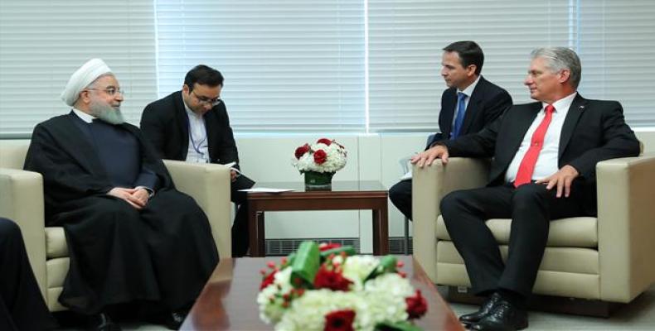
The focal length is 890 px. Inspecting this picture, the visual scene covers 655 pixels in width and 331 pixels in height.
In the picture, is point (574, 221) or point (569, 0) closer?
point (574, 221)

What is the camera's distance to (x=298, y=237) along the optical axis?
5.95m

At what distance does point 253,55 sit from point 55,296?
2.43 meters

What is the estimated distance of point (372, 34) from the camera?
5793mm

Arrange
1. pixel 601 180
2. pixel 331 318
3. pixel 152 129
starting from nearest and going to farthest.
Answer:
pixel 331 318
pixel 601 180
pixel 152 129

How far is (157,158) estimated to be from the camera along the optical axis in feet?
15.1

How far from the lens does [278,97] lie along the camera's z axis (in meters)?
5.88

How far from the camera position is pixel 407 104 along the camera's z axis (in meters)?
5.86

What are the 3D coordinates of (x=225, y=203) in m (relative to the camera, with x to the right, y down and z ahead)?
(-0.50, 0.18, 4.36)

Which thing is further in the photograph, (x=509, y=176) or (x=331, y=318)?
(x=509, y=176)

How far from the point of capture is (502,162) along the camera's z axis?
451 cm

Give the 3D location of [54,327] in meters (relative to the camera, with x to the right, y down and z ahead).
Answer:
(-1.09, 0.65, 3.56)

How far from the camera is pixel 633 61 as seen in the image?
5.79 m

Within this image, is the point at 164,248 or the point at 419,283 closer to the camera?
the point at 419,283

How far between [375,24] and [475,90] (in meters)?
0.98

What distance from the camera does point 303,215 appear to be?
19.5ft

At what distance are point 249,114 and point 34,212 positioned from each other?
2254mm

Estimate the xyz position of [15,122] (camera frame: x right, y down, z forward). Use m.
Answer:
(-2.05, -0.29, 5.85)

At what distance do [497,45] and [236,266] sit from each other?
3.14 m

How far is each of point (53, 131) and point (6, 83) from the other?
1.71m

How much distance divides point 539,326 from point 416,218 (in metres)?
0.80

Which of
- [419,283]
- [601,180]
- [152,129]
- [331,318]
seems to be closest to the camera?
[331,318]

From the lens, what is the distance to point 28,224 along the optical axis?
12.5ft
